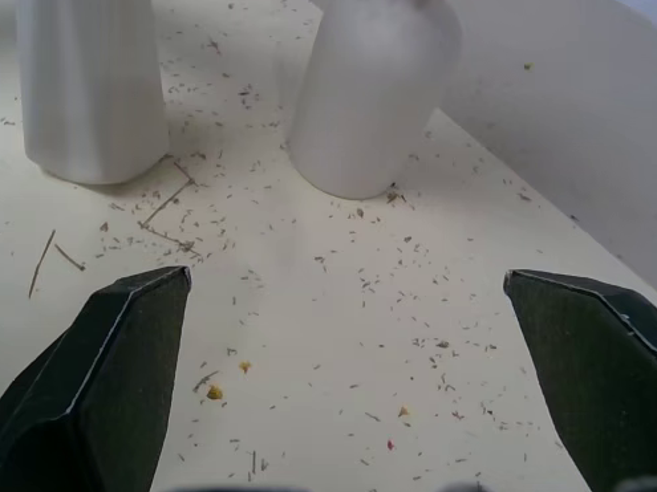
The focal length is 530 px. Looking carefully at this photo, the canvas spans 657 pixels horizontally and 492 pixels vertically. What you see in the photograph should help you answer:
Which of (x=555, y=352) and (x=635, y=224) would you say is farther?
(x=635, y=224)

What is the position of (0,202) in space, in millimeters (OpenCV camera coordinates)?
(-164, -22, 254)

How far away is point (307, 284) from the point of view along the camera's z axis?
280 millimetres

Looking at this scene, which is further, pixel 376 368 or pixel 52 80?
pixel 376 368

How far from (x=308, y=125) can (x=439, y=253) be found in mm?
110

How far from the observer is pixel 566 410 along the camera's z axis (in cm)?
8.9

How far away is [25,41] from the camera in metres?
0.217

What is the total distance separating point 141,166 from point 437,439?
0.204m

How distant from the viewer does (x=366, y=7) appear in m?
0.242

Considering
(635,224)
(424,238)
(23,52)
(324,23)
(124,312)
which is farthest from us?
(635,224)

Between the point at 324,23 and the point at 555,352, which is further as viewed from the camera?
the point at 324,23

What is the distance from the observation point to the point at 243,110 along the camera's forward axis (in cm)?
34.6

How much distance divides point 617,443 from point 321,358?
18.8cm

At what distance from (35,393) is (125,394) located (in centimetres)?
1.3

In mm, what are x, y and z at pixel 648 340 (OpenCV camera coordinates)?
(42, 12, 71)

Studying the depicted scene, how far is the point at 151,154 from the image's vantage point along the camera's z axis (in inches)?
10.97

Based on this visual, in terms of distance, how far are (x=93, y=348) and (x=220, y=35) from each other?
0.370 metres

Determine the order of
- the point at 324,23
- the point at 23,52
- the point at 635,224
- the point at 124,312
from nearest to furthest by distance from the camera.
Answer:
the point at 124,312
the point at 23,52
the point at 324,23
the point at 635,224

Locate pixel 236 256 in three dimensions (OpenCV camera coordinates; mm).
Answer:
(-48, 6, 277)

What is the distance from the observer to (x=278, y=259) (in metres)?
0.284

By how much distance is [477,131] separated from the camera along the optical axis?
1.340ft

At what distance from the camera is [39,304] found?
231 millimetres

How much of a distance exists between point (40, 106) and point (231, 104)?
13.3cm
